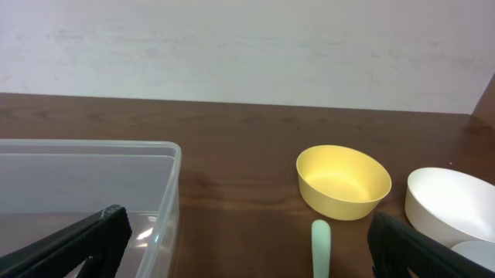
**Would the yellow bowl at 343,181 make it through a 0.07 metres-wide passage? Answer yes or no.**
No.

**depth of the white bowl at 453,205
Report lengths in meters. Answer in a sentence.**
The white bowl at 453,205 sits about 0.331 metres away.

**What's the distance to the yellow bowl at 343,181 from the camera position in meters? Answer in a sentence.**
I'd estimate 0.379 metres.

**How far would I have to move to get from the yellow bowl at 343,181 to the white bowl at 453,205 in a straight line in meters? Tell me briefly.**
0.139 metres or so.

